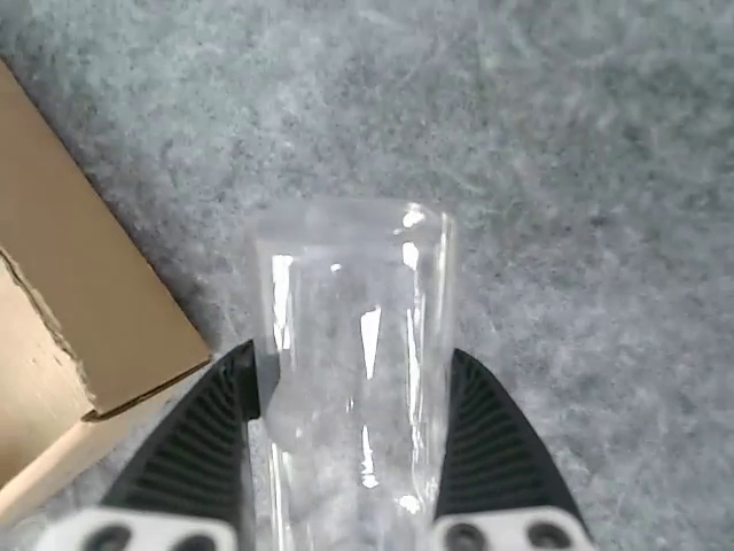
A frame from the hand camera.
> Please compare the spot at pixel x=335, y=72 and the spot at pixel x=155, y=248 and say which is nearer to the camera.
the spot at pixel x=335, y=72
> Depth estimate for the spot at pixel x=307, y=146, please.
16.6 cm
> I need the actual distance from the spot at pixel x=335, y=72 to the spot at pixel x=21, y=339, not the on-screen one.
18.6 cm
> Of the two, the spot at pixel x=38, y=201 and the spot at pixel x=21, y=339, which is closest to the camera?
the spot at pixel x=38, y=201
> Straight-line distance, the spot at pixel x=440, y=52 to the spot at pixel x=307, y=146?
5.0 cm
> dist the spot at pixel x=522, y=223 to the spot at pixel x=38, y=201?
15.3 cm
